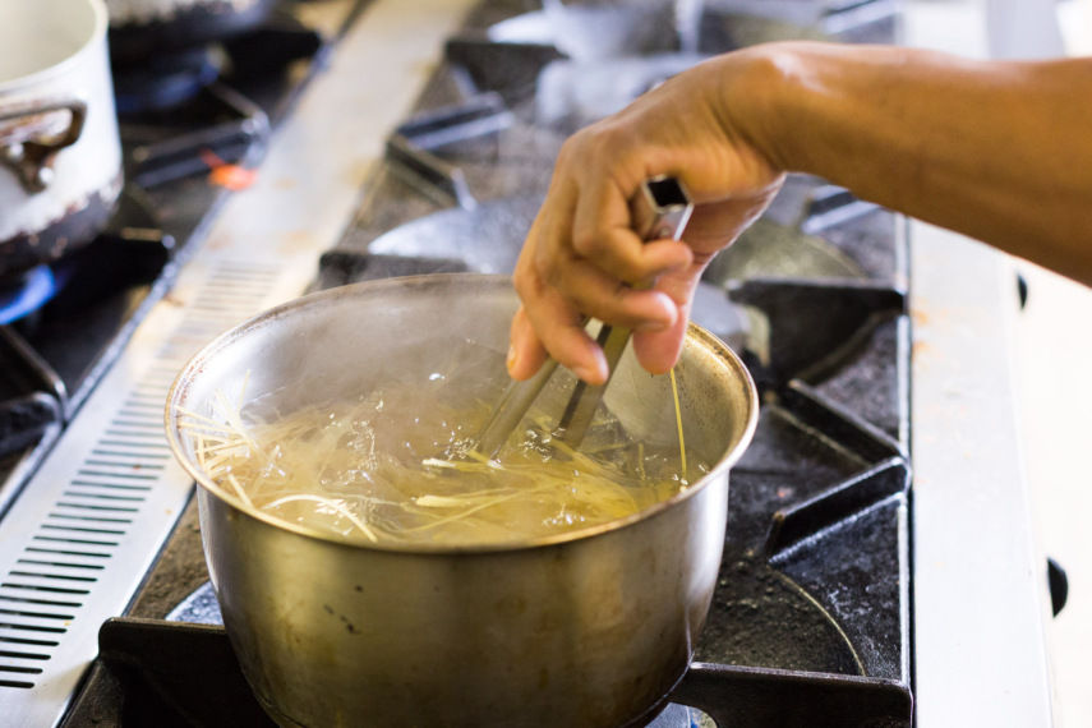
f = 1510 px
The direct distance between the metal tongs at (585, 399) and the spot at (7, 447) works out to 32.7 centimeters.
Measured from the camera, the metal tongs at (585, 399) is 66.8 centimeters away.
The range from the camera to the spot at (957, 161) is 56.3 centimeters.
The spot at (912, 576) sits 72.9 centimeters from the camera.
The distance from the camera to the spot at (7, 447) is 79.4 centimeters.
The real-world distance between the spot at (957, 161) and the spot at (912, 576) is approximately 24.5 centimeters.
